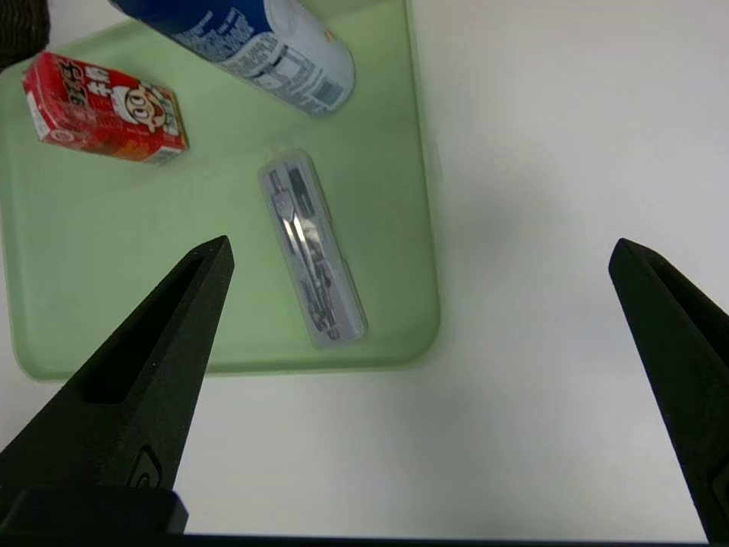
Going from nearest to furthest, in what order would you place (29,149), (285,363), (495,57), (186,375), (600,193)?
(186,375) < (600,193) < (495,57) < (285,363) < (29,149)

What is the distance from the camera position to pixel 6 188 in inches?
17.23

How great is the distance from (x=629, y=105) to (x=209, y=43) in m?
0.21

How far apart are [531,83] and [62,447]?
0.28 metres

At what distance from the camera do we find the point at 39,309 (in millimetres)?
430

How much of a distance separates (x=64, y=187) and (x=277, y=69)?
26.9 cm

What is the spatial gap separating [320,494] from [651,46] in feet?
1.08

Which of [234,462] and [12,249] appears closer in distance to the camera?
[234,462]

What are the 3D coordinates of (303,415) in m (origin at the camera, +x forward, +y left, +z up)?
(0.334, 0.041, -0.096)

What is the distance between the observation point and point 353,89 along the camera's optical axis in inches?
12.36

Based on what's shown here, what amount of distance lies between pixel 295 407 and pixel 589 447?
0.607 ft

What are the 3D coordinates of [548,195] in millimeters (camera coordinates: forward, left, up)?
(272, -103, 43)

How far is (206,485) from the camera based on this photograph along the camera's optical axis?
0.37 metres

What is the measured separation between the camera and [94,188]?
403 millimetres

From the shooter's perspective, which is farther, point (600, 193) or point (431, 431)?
point (431, 431)

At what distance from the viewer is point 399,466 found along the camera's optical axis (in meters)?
0.31

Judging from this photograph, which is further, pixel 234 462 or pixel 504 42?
pixel 234 462

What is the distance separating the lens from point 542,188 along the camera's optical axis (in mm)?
273

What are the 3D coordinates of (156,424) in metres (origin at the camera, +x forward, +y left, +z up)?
(0.079, 0.033, -0.024)

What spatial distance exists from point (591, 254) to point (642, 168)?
51mm

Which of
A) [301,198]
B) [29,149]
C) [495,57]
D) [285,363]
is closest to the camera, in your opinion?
[495,57]

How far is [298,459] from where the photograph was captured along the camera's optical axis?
0.34 meters

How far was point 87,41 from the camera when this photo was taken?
395 mm
